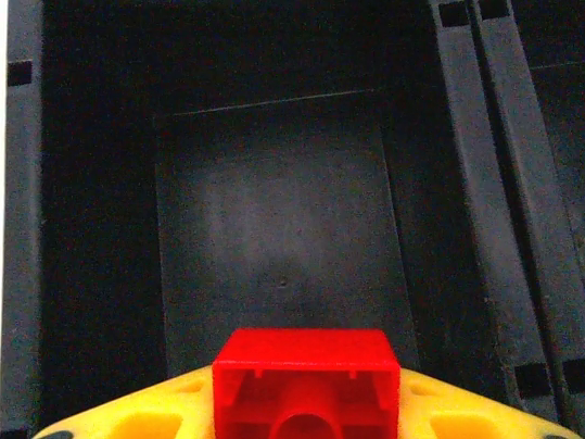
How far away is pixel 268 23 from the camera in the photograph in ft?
0.458

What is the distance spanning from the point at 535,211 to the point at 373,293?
8.3cm

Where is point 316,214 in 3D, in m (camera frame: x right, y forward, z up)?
(0.010, 0.178, 0.002)

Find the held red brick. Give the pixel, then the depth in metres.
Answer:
(306,403), 0.065 metres

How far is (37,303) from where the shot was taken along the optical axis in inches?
3.93

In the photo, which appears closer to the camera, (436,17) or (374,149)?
(436,17)

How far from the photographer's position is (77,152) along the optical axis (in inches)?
4.89

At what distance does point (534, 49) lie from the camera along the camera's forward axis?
0.554 ft

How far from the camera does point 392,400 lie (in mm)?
67

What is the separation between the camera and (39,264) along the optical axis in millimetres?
102

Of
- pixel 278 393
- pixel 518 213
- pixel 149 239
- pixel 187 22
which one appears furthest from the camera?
pixel 149 239

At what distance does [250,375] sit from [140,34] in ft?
0.382

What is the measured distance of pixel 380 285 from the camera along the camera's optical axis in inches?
6.63

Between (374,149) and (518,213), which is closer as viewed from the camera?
(518,213)

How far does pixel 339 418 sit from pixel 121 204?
0.111 meters

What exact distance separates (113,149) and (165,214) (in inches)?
1.63

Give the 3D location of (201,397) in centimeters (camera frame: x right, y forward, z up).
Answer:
(-1.6, 7.6, -3.2)

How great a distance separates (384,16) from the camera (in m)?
0.140
